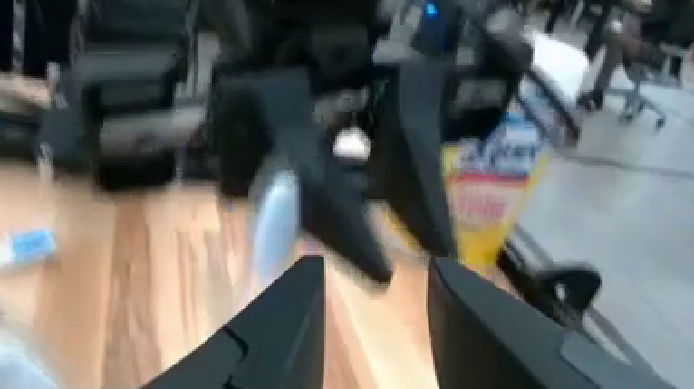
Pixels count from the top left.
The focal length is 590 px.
Check whether the spot at (218, 100) lies at a greater depth than the spot at (493, 373). Write 1 for yes and 0 for no.
1

Measure the spot at (218, 100) to the spot at (249, 4), straight line.
5 centimetres

Tell me by how much the spot at (660, 11) is farther from the camera than the spot at (249, 4).
475 centimetres

